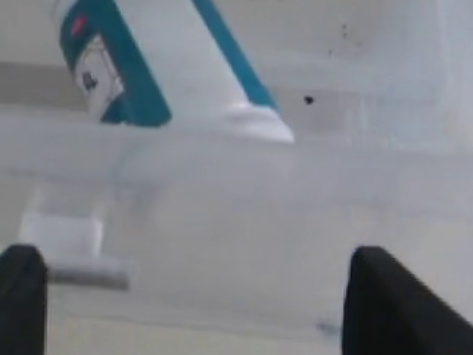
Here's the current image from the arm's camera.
Query: offset fingertips→the white bottle located at 156,37, gripper frame, all three axes
Give it in cm.
Result: Shift 1 centimeter left, 2 centimeters up and 8 centimeters forward.
